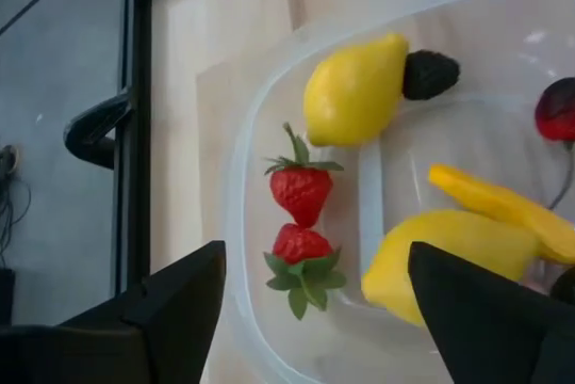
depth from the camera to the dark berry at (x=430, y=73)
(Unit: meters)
That's 0.16 m.

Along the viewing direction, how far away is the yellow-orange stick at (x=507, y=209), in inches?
Around 5 in.

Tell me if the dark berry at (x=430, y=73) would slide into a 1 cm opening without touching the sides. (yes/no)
No

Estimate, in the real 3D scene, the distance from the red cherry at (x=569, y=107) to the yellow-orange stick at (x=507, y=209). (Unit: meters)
Approximately 0.04 m.

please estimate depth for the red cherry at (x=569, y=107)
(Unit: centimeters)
That's 13 cm.

